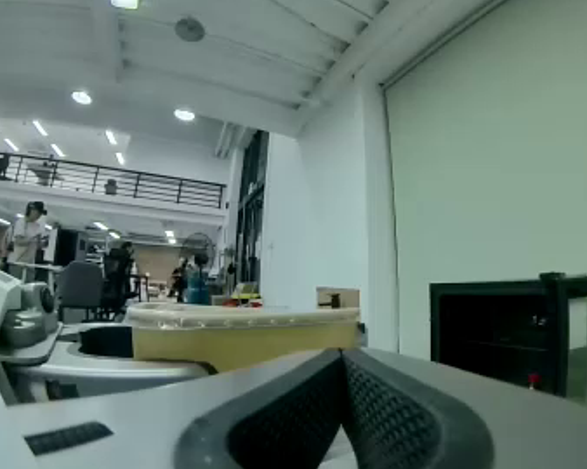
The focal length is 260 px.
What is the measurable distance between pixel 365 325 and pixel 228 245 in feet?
17.66

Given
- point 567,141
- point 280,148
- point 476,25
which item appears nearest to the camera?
point 567,141

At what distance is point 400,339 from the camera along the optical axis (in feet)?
4.97

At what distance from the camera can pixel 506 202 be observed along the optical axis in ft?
3.11

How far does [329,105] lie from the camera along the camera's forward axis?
2.26 meters

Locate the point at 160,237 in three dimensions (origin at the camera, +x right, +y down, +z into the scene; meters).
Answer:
(-3.747, 0.091, 7.185)

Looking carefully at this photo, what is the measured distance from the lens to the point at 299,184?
271.0 cm

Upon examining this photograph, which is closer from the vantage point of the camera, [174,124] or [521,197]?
[521,197]

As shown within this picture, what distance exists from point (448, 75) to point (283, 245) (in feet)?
7.43

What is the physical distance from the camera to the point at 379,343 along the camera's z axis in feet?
4.93

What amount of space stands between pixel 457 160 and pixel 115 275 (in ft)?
12.86

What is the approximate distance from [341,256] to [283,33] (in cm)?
182.5

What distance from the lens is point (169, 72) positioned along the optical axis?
7.457 ft

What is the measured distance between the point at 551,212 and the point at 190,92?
3.00 meters

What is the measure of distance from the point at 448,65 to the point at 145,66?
2.65 m

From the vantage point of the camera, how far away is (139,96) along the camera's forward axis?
2329 millimetres

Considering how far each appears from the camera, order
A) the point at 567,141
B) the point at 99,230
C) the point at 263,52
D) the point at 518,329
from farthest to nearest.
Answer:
the point at 99,230 > the point at 263,52 > the point at 567,141 > the point at 518,329

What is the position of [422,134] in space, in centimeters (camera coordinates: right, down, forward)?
(80.4, -63.6, 145.6)

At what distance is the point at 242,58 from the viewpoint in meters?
2.10

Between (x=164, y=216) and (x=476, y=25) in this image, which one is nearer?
(x=476, y=25)

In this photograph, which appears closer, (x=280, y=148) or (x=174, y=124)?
(x=280, y=148)

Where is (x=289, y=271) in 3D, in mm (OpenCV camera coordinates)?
(-49, 389, 2733)

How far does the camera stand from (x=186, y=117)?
19.217 ft
